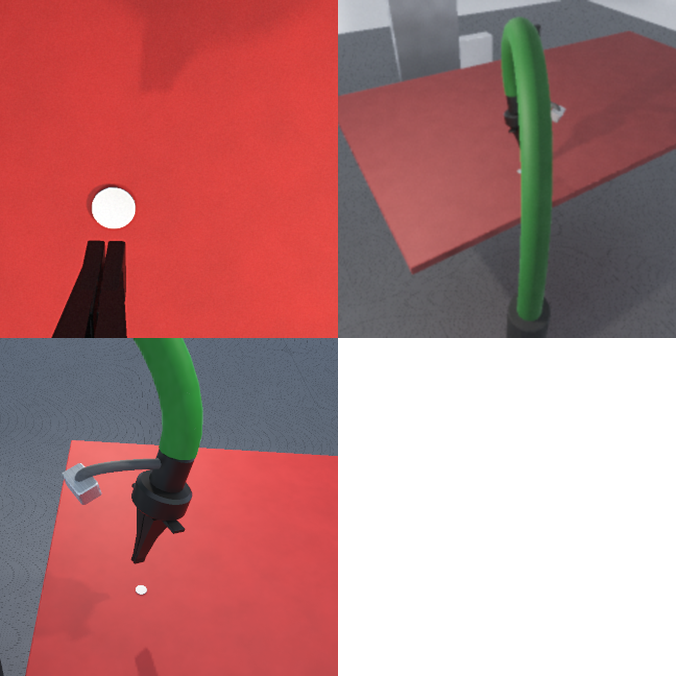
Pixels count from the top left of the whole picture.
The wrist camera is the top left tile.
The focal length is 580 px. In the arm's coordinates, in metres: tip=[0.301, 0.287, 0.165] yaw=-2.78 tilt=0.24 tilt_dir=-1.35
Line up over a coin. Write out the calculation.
Coin: pixel (113, 207)
Spot straight below the gripper: (119, 184)
Offset right in the image ≈ -0.003 m
Offset up in the image ≈ -0.010 m
Image right, in the arm's axes = (cos(yaw), sin(yaw)) = (cos(-2.78), sin(-2.78)) = (-0.935, -0.354)
Image up, in the arm's axes = (-sin(yaw), cos(yaw)) = (0.354, -0.935)
Move = offset right × image right + offset up × image up = -0.003 × (-0.935, -0.354) + (-0.010) × (0.354, -0.935) = (-0.001, 0.010) m
Goal = tip + move = (0.301, 0.287) + (-0.001, 0.010) = (0.300, 0.297) m
Distance to move = √((-0.001)² + 0.010²) = 0.010 m
Lined up before moving (within 0.02 m)? 0.010 < 0.02, so yes
